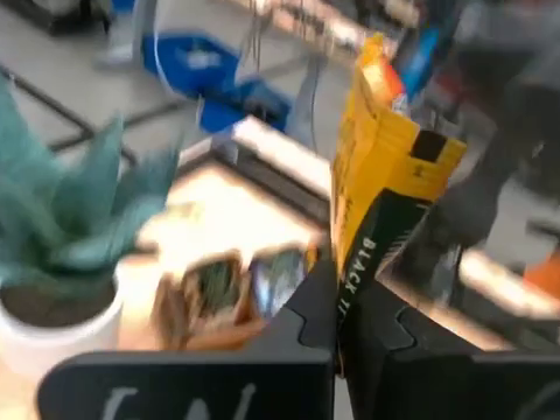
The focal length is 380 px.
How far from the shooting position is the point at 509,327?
520 millimetres

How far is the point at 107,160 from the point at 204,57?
2.67 meters

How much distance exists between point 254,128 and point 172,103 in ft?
5.93

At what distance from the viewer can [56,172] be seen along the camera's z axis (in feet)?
0.88

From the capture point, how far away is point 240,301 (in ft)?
1.20

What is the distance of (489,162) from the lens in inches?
18.18

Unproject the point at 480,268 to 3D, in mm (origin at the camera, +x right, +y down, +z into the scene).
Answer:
(358, 105, 651)

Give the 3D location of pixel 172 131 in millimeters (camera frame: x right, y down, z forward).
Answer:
(-599, -440, 2150)

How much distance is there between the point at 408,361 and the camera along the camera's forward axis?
54 mm

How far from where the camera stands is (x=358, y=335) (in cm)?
7.6

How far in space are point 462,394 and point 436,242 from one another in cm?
52.3

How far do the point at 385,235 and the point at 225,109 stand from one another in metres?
2.23

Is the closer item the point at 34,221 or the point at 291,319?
the point at 291,319

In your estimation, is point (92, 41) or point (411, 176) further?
point (92, 41)

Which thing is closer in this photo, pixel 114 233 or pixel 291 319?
pixel 291 319

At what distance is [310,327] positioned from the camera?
6.6cm

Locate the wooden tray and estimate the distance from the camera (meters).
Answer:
(228, 291), 0.356 meters

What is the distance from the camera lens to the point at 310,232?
57.7 cm
